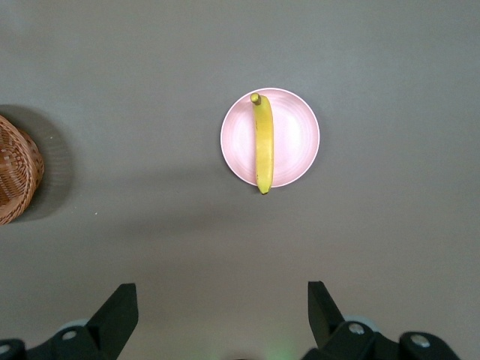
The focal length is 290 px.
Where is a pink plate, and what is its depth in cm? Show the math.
Location: (295, 125)
Opposite edges: (221, 131), (318, 142)
Size in the image = √((318 - 221)² + (142 - 131)²) = 98 px
Actual size ≈ 19.4 cm
Depth = focal length × actual size / size in the image = 290 × 19.4 / 98 = 57.4 cm
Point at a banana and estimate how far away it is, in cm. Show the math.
Location: (262, 109)
Opposite edges: (260, 95), (267, 193)
Size in the image = √((267 - 260)² + (193 - 95)²) = 98 px
Actual size ≈ 18.5 cm
Depth = focal length × actual size / size in the image = 290 × 18.5 / 98 = 54.7 cm
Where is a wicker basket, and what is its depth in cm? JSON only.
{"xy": [22, 168], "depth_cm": 59.2}
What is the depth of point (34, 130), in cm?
60.3
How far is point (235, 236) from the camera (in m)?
0.64
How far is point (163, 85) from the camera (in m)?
0.58
